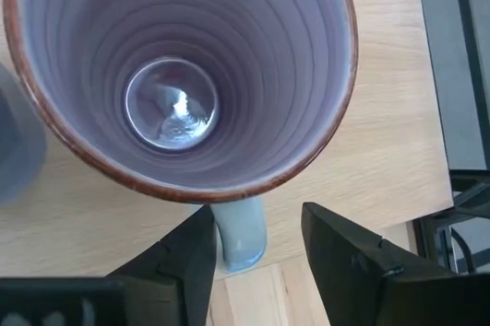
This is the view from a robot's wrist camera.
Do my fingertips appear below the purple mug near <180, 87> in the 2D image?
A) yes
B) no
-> A)
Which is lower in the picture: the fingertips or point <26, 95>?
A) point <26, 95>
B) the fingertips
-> B)
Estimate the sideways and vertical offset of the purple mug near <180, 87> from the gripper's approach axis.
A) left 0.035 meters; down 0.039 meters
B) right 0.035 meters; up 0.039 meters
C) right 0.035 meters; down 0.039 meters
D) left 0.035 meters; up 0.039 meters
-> D)
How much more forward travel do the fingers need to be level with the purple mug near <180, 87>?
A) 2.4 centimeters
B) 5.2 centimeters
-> B)
